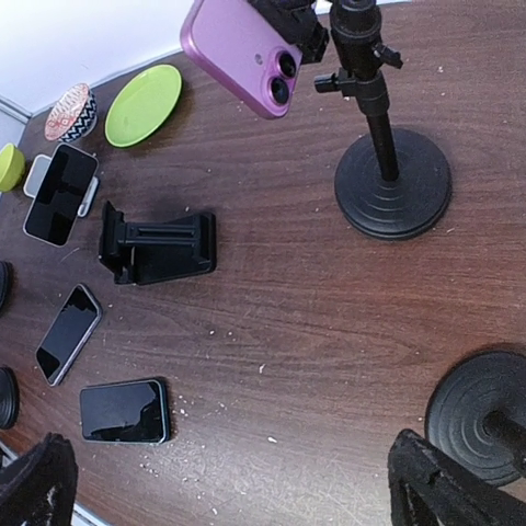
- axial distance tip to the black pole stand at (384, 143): 20.5 cm
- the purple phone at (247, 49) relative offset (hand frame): 0.8 cm to the right, 11.5 cm up, 11.9 cm forward
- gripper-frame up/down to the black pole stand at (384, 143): 6.6 cm up
